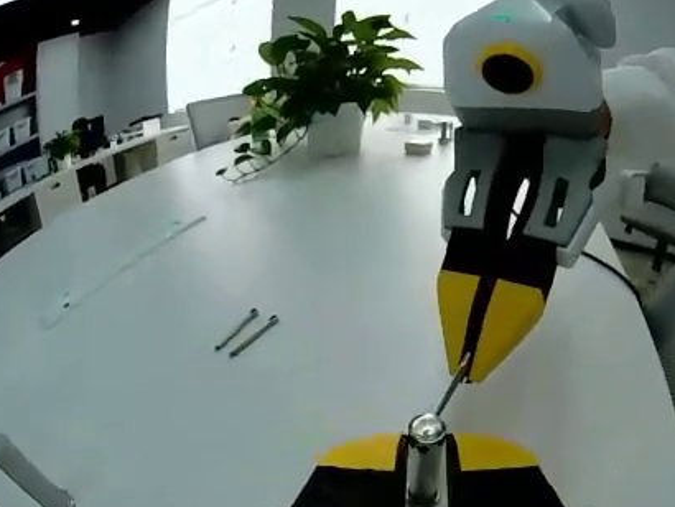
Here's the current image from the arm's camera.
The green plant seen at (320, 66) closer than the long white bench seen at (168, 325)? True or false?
False.
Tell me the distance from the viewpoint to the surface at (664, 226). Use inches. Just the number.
42.2
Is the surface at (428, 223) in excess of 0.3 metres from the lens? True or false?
True.
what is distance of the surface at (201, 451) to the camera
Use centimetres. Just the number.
17.1
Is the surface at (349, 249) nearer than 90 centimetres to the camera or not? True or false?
True.
